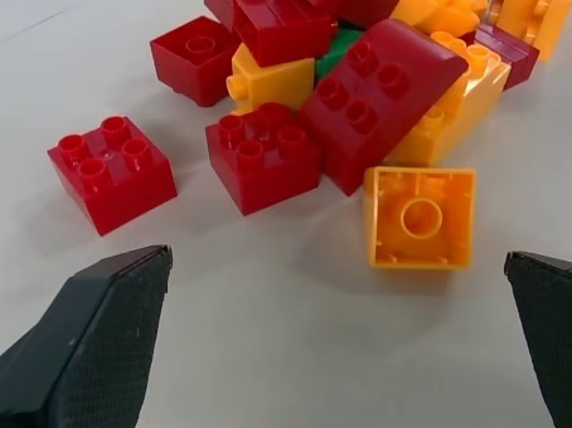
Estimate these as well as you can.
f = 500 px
- the green block at pixel (335, 49) range from camera: 0.184 meters
- point (490, 154) distance to camera: 0.186 meters
- farther object (point (374, 149) | point (174, 81)): Point (174, 81)
